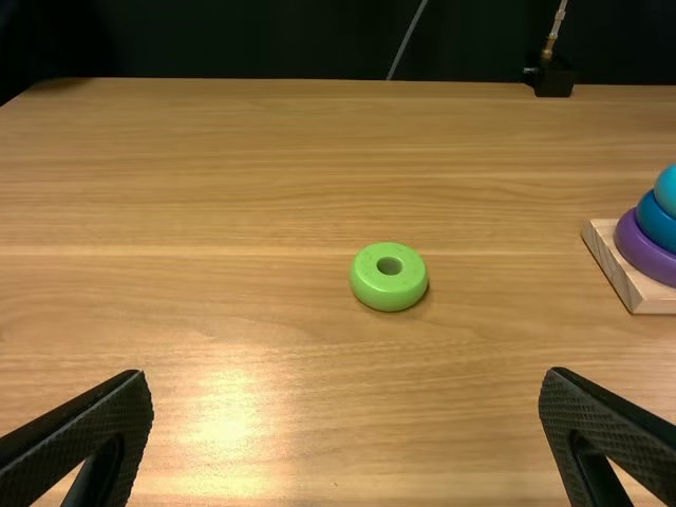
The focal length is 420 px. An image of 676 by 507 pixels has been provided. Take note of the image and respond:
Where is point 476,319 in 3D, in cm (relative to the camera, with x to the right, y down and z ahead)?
(8.8, 4.4, 26.8)

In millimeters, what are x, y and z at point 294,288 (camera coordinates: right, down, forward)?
(-33, 26, 285)

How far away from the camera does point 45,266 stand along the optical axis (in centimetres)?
29.7

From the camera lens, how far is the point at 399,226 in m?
0.337

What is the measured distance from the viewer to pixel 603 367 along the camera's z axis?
242mm

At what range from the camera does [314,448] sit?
20.6 cm

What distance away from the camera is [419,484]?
0.194 m

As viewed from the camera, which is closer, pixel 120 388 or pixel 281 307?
pixel 120 388

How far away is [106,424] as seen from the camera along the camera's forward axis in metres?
0.067

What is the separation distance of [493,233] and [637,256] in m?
0.097

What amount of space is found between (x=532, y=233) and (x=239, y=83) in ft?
1.398

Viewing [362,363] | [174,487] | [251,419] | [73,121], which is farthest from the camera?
[73,121]

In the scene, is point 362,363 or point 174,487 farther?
point 362,363

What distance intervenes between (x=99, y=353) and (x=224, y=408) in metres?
0.088

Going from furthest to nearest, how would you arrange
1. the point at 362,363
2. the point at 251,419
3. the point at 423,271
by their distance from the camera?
1. the point at 423,271
2. the point at 362,363
3. the point at 251,419

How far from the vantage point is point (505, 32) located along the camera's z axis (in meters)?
0.554

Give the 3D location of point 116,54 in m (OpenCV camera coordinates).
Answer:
(-0.307, -0.269, 0.558)

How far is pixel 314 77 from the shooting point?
1.911 feet

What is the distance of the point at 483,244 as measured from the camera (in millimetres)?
323

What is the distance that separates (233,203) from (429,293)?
7.22 inches

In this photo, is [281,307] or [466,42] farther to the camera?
[466,42]

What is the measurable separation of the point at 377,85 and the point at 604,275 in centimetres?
38.6

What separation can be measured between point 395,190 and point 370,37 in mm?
292
